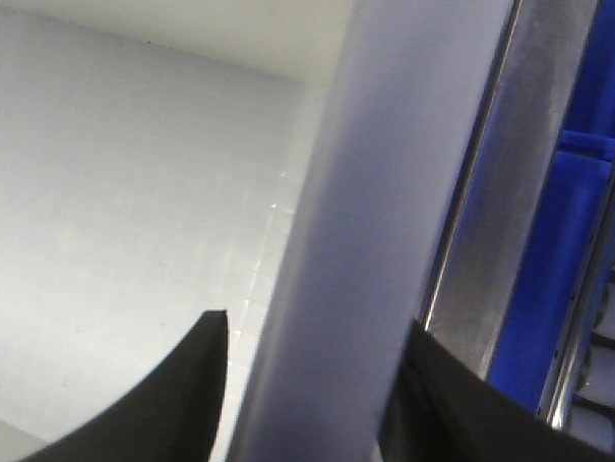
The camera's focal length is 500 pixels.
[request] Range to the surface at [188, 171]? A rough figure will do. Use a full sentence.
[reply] Looking through the camera, the surface at [188, 171] is about 290 millimetres away.
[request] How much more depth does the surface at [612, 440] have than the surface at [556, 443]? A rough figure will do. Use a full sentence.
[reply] How much farther the surface at [612, 440] is than the surface at [556, 443] from the camera: 206 millimetres.
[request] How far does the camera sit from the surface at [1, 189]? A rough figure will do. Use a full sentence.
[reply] The surface at [1, 189] sits 319 millimetres from the camera.
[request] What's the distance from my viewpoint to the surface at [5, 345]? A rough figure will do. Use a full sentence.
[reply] The picture puts the surface at [5, 345] at a depth of 319 millimetres.
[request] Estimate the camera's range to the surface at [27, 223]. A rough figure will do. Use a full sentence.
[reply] The surface at [27, 223] appears at a camera distance of 315 millimetres.
